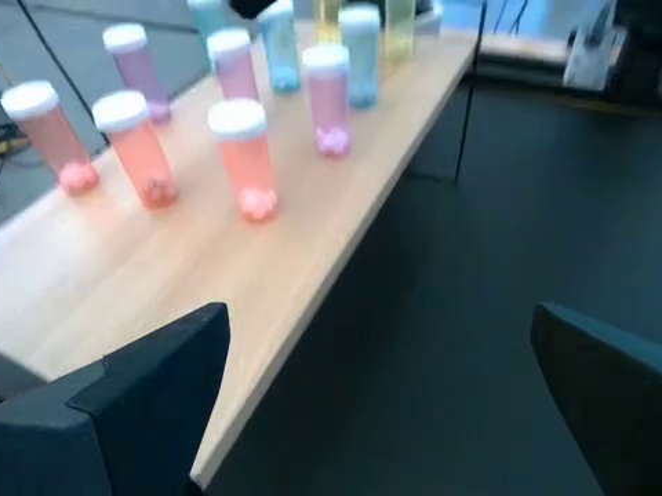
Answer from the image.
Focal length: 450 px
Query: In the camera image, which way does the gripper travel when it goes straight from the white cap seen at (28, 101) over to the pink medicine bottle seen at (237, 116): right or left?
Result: right
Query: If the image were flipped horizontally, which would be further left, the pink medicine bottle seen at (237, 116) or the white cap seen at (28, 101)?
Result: the pink medicine bottle
